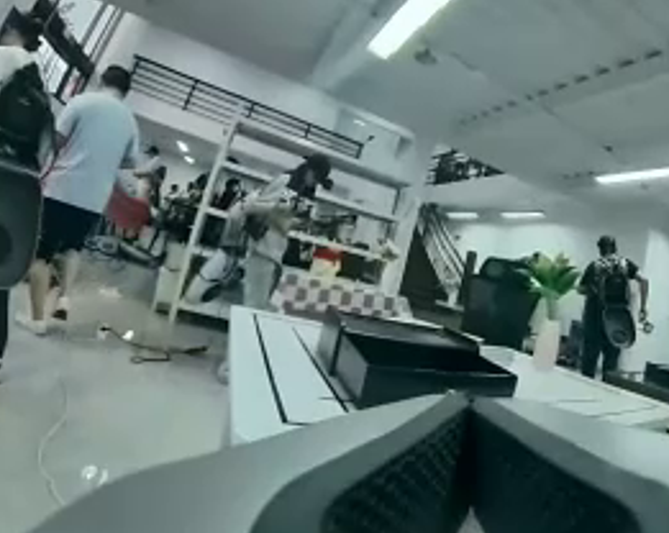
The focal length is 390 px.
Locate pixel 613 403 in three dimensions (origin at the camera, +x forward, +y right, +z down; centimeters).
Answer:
(61.3, 51.1, 29.5)

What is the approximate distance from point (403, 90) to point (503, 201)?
6.456 ft

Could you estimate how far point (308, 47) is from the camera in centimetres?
382.6

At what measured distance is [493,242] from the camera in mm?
4984

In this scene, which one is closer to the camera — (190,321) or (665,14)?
(665,14)

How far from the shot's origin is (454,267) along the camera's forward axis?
5.244m

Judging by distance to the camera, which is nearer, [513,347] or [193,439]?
[193,439]

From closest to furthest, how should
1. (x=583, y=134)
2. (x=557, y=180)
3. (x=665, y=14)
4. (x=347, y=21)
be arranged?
(x=665, y=14), (x=347, y=21), (x=583, y=134), (x=557, y=180)

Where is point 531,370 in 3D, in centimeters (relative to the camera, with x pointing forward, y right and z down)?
(85.2, 45.5, 27.0)

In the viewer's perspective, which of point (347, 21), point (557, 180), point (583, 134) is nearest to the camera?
point (347, 21)

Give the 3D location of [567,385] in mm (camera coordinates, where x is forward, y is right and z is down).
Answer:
(735, 482, 283)

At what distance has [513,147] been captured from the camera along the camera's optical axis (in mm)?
4356

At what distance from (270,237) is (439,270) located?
3.380 metres

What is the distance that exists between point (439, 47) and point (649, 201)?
3.669m

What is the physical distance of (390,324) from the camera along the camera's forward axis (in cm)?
72.7

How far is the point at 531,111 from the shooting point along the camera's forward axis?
10.743 ft

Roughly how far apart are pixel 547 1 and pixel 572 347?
17.077ft

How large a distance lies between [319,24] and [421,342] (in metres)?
3.597

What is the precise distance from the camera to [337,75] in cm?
408.0

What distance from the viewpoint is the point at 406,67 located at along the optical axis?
3.579 metres

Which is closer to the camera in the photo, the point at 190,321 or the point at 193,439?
the point at 193,439

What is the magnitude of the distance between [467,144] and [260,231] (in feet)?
10.292

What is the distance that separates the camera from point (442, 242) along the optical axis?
17.395 feet
